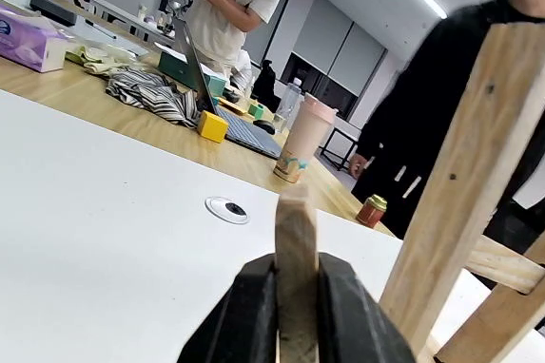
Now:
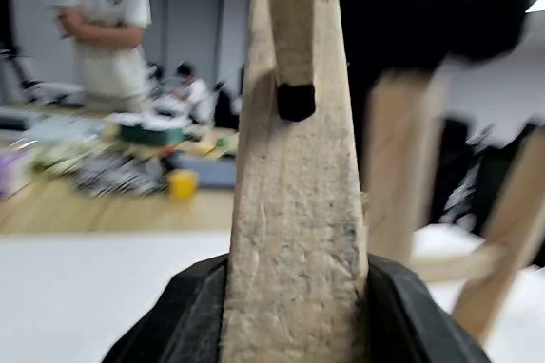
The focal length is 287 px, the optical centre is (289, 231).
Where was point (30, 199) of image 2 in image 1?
[60, 82]
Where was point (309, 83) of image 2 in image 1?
moved
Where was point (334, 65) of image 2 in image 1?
moved
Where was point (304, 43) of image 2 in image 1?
moved
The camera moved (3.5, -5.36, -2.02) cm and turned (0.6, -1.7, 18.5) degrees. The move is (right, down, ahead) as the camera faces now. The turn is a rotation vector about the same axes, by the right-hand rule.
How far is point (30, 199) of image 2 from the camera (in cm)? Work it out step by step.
Match in image 1: (60, 82)
Lens distortion: small
With the camera's turn undone = (60, 82) rotated by (-0.6, 1.7, -18.5) degrees = (41, 166)
Disparity in y = 166 - 199 = -33 px
Pixels from centre = 166 - 231 = -65 px
Depth = (focal length × move down - pixels from centre × move ahead) / disparity = (287 × (-5.36) - (-65) × (-2.02)) / (-33) = (-1538.32 - 131.3) / (-33) = -1669.62 / (-33) = 50.6 cm
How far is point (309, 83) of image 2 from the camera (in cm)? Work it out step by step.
Match in image 1: it moved, so can't triangulate
Depth by eye ≈ 9.1 cm
